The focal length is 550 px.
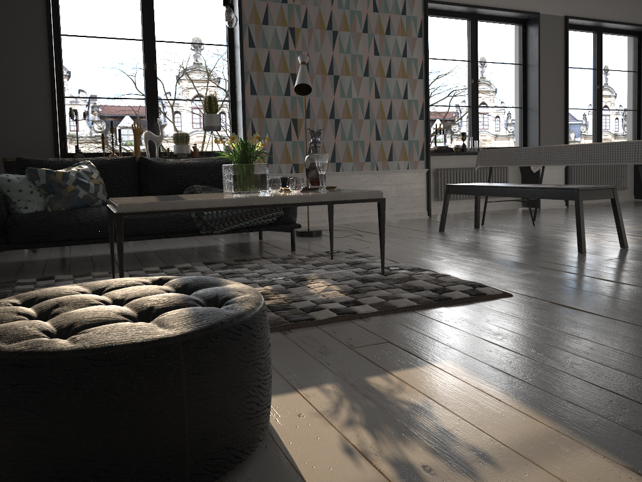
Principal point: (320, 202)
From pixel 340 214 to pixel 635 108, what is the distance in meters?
5.38

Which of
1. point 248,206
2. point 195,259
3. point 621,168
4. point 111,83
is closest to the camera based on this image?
point 248,206

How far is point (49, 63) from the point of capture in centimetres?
506

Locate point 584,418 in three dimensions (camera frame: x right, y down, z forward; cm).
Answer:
(66, 54, 140)

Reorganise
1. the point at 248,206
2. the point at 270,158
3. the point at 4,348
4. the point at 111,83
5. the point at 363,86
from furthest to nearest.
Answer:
1. the point at 111,83
2. the point at 363,86
3. the point at 270,158
4. the point at 248,206
5. the point at 4,348

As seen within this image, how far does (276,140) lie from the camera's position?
19.7ft

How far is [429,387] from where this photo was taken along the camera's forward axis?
1.62 metres

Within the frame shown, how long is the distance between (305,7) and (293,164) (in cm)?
172

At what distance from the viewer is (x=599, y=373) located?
5.57ft

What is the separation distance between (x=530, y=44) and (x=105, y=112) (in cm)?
3114

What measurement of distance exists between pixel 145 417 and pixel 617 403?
47.9 inches

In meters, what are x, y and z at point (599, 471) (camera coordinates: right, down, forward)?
(0.58, 0.56, 1.16)

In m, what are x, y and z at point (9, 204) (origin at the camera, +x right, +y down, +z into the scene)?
(-2.10, 0.01, 3.73)

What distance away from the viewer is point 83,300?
1.33 metres

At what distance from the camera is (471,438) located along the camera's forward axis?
51.8 inches

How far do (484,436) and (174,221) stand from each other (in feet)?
9.81

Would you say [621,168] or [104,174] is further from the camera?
[621,168]

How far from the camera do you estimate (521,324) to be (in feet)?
7.32

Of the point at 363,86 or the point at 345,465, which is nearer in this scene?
the point at 345,465

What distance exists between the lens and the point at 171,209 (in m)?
2.70

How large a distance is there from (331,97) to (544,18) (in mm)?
3384

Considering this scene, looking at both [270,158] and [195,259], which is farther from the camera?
[270,158]

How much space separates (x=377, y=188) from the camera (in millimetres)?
6530
